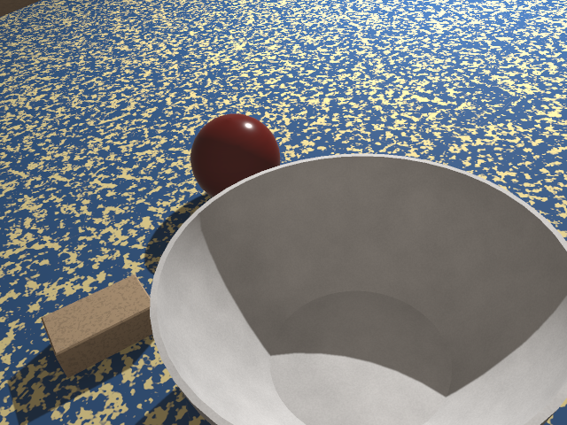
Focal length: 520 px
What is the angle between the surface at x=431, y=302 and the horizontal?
about 43°
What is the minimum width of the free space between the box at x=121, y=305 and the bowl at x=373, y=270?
about 0.037 m
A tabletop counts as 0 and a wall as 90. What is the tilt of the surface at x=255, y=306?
about 47°
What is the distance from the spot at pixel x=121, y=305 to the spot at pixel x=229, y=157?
about 0.113 m
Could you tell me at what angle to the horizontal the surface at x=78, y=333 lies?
about 0°
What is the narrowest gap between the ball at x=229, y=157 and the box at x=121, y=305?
about 0.079 m
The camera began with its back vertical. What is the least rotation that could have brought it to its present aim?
about 38°
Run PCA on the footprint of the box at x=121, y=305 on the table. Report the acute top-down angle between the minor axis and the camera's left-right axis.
about 60°
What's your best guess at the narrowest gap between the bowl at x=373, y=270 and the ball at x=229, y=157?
about 0.054 m
